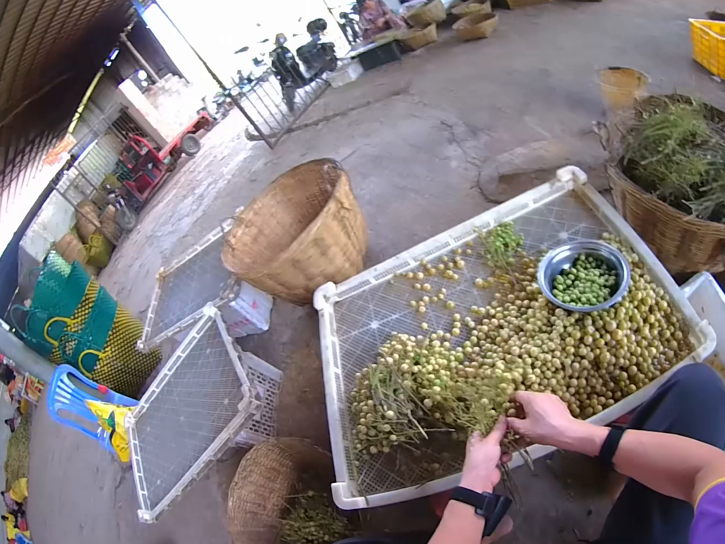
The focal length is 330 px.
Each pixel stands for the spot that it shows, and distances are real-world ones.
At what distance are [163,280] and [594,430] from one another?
2.275 m

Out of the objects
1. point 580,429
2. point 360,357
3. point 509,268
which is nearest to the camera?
point 580,429

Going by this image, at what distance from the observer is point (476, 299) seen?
0.743 metres

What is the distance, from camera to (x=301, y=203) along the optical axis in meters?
1.587

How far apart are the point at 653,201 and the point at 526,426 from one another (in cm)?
54.9

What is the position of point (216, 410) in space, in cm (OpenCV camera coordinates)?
(-50.5, 46.7, 98.3)

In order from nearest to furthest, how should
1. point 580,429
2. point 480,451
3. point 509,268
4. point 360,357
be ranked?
point 580,429, point 480,451, point 509,268, point 360,357

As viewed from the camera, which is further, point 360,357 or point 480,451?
point 360,357

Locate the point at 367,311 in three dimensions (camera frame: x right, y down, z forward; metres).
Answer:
(0.012, 0.104, 0.885)

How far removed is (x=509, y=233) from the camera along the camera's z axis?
76.3 cm

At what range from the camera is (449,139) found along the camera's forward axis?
5.775 feet

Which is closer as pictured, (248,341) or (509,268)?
(509,268)

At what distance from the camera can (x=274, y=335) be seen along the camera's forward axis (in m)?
1.582

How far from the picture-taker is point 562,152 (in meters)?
1.206

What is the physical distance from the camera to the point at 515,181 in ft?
4.122

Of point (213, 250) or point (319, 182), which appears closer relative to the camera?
point (319, 182)

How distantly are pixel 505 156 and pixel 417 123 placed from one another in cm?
91.4

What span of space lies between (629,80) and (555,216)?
1.074 metres

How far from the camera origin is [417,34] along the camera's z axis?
276.6 cm

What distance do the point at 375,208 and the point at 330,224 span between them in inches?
25.45

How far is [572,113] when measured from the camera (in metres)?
1.371

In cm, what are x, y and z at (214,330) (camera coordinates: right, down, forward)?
(-61.4, 24.0, 126.5)

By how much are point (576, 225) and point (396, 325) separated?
524 mm
